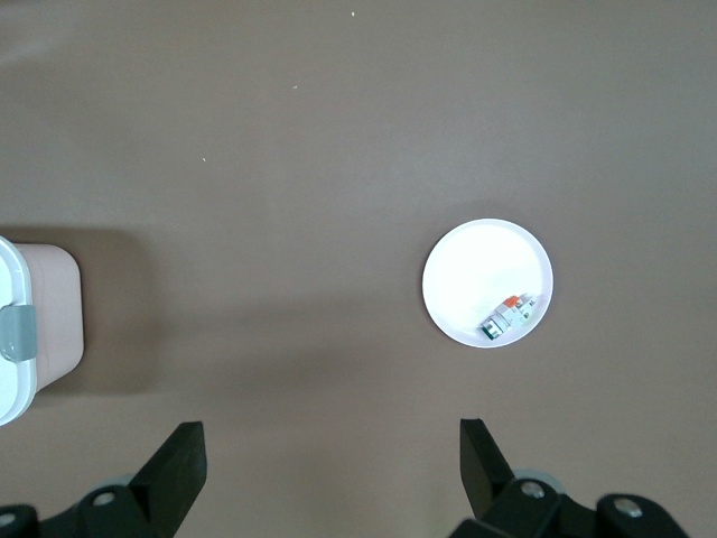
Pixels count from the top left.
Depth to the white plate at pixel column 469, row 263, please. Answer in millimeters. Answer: The white plate at pixel column 469, row 263 sits about 625 mm away.
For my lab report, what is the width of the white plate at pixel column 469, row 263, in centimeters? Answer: About 18.8 cm, judging by the image.
